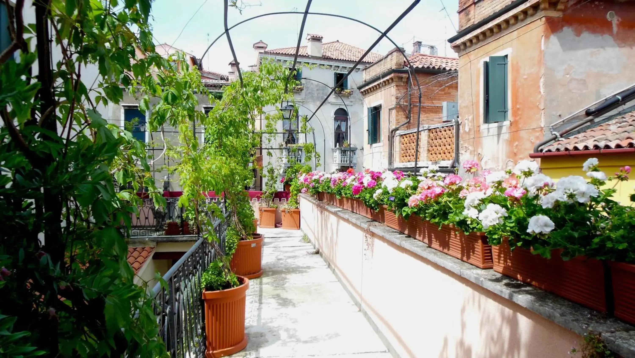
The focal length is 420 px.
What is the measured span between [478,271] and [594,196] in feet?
3.24

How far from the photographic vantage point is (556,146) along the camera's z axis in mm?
8953

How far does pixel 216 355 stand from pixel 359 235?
2419 millimetres

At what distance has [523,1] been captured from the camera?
9461 mm

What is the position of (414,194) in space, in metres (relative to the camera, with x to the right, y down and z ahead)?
(0.90, 0.14, 3.86)

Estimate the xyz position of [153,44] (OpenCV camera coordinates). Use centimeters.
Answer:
(-70, -57, 176)

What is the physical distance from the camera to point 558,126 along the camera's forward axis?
9445 mm

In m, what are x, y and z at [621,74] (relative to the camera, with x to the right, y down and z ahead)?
(7.15, -2.45, 9.77)

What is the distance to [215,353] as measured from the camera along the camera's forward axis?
167 inches

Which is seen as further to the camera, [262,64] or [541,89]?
[541,89]

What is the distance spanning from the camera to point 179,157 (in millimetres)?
4809

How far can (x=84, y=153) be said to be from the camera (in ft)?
4.04

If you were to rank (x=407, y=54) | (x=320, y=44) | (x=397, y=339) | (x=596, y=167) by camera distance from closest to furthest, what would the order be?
(x=596, y=167) < (x=397, y=339) < (x=407, y=54) < (x=320, y=44)

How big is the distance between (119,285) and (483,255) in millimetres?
2262

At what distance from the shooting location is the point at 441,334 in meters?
3.10

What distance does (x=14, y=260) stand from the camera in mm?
1177

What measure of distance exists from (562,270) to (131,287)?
1914 millimetres

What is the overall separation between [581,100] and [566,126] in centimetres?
75

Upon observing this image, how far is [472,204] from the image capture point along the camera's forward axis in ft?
8.79

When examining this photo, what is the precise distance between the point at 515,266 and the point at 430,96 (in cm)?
1625

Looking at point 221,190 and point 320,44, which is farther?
point 320,44

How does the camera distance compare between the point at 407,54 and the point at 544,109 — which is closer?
the point at 544,109

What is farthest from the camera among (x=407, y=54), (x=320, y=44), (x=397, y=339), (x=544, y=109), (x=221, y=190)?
(x=320, y=44)
